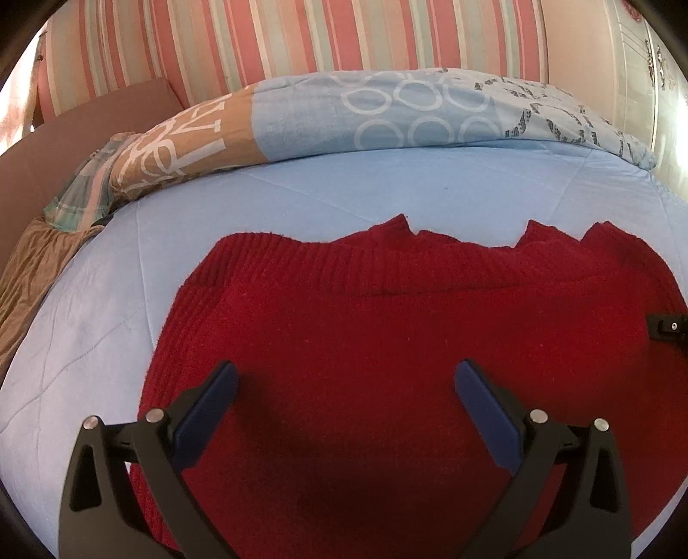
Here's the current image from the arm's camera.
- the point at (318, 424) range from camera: 10.0 centimetres
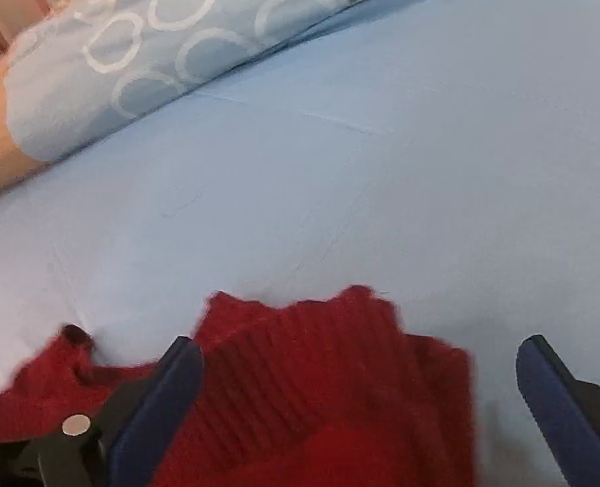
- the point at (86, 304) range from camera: 31.3 centimetres
